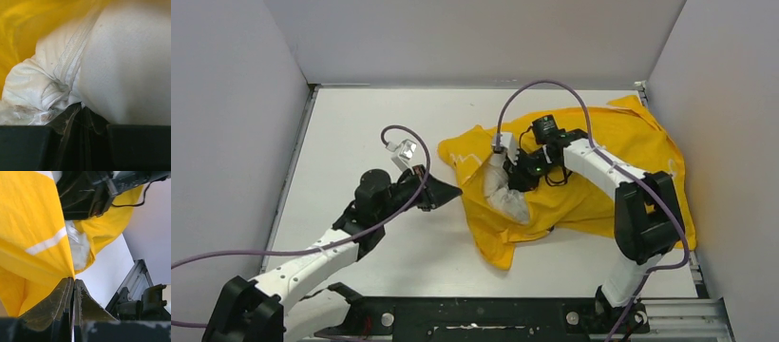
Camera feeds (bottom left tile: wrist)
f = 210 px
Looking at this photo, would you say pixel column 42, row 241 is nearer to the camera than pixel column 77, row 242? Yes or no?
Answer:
Yes
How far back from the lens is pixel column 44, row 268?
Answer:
16.4 cm
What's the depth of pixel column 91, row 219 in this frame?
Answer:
32.1 cm
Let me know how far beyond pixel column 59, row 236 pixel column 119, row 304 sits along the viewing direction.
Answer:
43.3 cm
